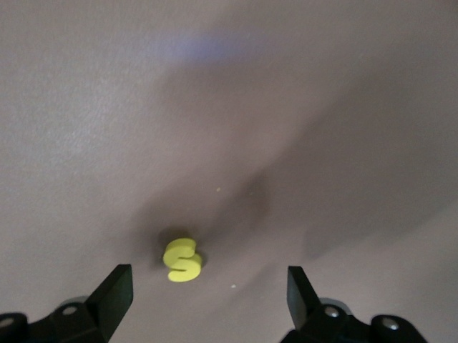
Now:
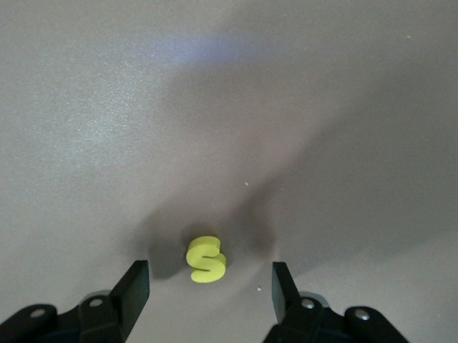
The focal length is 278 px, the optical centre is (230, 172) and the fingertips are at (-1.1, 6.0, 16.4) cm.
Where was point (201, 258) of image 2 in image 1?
[177, 259]
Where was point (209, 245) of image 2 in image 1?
[185, 247]
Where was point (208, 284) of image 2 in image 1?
[185, 283]
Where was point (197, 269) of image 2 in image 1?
[174, 269]
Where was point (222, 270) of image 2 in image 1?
[197, 270]
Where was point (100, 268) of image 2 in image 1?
[82, 271]
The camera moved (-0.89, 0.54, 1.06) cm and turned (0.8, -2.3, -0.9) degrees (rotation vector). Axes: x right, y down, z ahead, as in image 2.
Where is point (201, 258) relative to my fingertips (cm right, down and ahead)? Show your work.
In image 1: (177, 259)
Lens distortion: small
Corrected for the turn = (177, 259) rotated by (-0.8, 2.3, 0.9) degrees = (187, 262)
Disparity in x = 187 − 201 = -14 px
Pixels from centre = 187 − 230 = -43 px
Depth = (focal length × move right − pixels from centre × move ahead) / disparity = (278 × (-0.89) − (-43) × 1.06) / (-14) = (-247.42 − (-45.58)) / (-14) = -201.84 / (-14) = 14.4 cm
Right of the camera = (x − centre x) × depth / focal length = (201 − 230) × 14.4 / 278 = -1.5 cm
Down from the camera = (y − centre y) × depth / focal length = (258 − 172) × 14.4 / 278 = 4.5 cm
Offset = (right, down, depth) − fingertips = (-1.5, 4.5, 14.4) − (-1.1, 6.0, 16.4) = (-0.4, -1.5, -2.0) cm
Between the fingers? maybe
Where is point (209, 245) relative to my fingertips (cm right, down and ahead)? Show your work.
In image 1: (185, 247)
Lens distortion: small
Corrected for the turn = (185, 247) rotated by (-0.8, 2.3, 0.9) degrees = (195, 250)
Disparity in x = 195 − 209 = -14 px
Pixels from centre = 195 − 230 = -35 px
Depth = (focal length × move right − pixels from centre × move ahead) / disparity = (278 × (-0.89) − (-35) × 1.06) / (-14) = (-247.42 − (-37.1)) / (-14) = -210.32 / (-14) = 15.0 cm
Right of the camera = (x − centre x) × depth / focal length = (209 − 230) × 15.0 / 278 = -1.1 cm
Down from the camera = (y − centre y) × depth / focal length = (245 − 172) × 15.0 / 278 = 3.9 cm
Offset = (right, down, depth) − fingertips = (-1.1, 3.9, 15.0) − (-1.1, 6.0, 16.4) = (0.0, -2.1, -1.4) cm
Between the fingers? no
